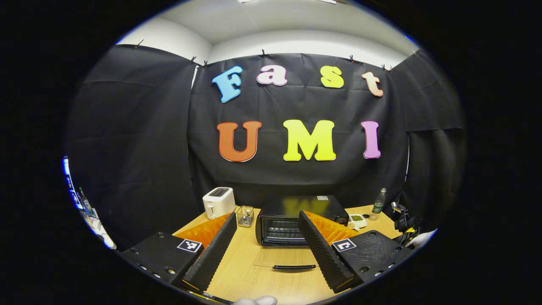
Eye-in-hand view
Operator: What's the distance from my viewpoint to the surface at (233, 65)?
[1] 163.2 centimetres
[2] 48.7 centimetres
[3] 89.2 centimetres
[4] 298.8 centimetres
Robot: 3
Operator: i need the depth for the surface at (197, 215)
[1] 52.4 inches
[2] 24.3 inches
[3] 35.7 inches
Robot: 3
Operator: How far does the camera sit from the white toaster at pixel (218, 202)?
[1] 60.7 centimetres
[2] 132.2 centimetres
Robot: 1
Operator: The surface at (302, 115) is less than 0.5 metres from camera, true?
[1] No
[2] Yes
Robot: 1
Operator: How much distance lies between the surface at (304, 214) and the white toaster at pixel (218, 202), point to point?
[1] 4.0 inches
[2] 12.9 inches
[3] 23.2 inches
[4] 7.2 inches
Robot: 3
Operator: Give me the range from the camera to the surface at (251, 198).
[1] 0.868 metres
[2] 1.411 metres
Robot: 1
